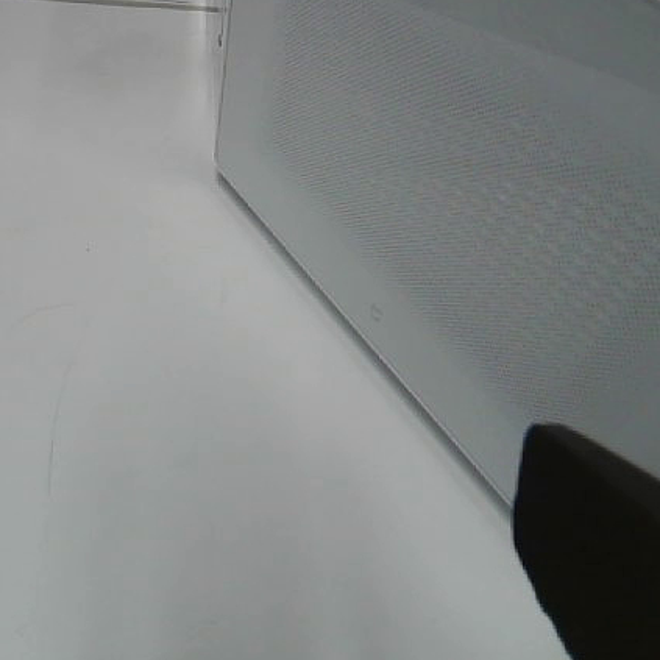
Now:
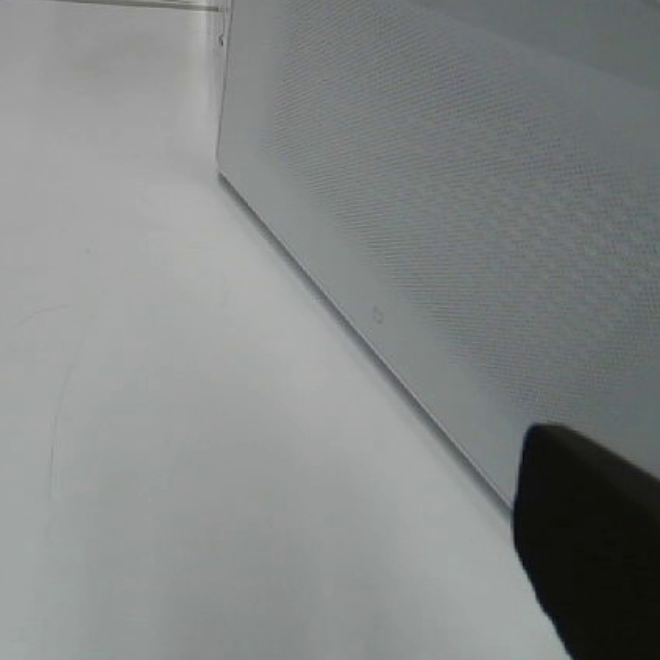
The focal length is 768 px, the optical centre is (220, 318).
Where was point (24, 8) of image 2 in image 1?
[23, 9]
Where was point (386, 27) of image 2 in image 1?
[383, 25]
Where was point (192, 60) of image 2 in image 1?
[191, 60]
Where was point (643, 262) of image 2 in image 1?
[639, 258]
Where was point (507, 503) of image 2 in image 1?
[507, 502]
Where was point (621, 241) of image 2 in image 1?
[618, 237]
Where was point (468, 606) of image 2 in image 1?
[467, 602]
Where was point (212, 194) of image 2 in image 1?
[211, 193]
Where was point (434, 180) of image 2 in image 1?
[432, 178]
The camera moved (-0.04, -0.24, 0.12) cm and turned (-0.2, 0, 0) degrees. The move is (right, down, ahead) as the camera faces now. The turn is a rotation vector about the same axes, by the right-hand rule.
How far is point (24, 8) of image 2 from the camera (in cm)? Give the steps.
Match in image 1: (23, 9)
Lens distortion: small
Without the rotation = (23, 9) rotated by (0.2, 0, 0) degrees = (23, 6)
Disparity in y = 6 − 8 = -2 px, too small to triangulate
Estimated depth ≈ 67.4 cm
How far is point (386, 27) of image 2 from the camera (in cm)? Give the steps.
Match in image 1: (383, 25)
Lens distortion: small
Without the rotation = (383, 25) rotated by (0.2, 0, 0) degrees = (383, 22)
Disparity in y = 22 − 27 = -5 px, too small to triangulate
Estimated depth ≈ 35.1 cm
